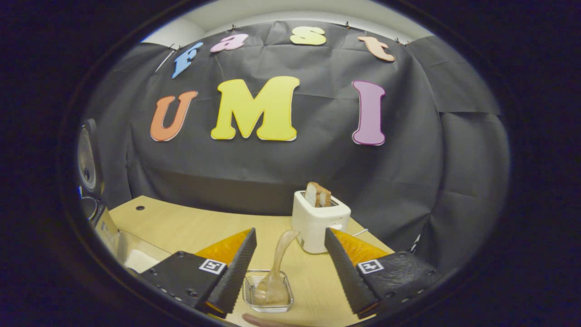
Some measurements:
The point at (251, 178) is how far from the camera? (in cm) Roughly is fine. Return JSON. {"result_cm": 54}
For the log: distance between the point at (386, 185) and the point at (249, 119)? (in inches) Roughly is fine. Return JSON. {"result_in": 25}
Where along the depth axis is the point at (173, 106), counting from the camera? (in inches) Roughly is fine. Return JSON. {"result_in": 21}
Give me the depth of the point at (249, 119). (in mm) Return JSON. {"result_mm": 512}
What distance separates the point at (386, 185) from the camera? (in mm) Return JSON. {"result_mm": 532}
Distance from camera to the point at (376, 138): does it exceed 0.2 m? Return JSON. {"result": true}
